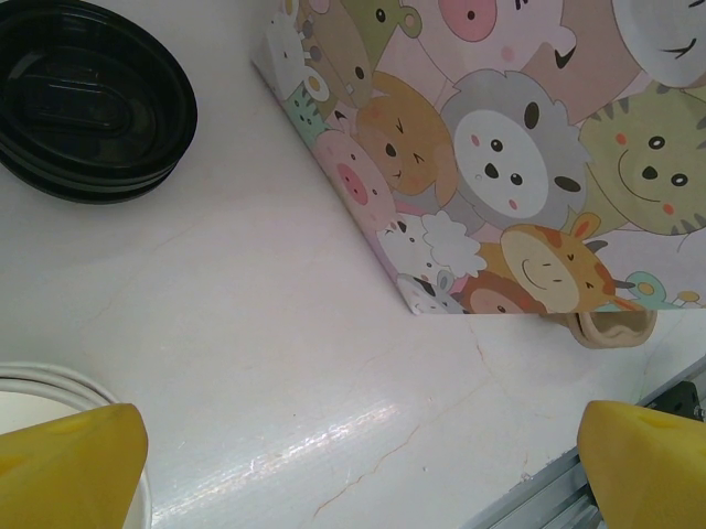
**Question:** Quick one: the black plastic sip lid relative to the gripper fingertips, in cm, axes x right, y down, z forward?
**Answer:** (-12.6, -11.4, 11.7)

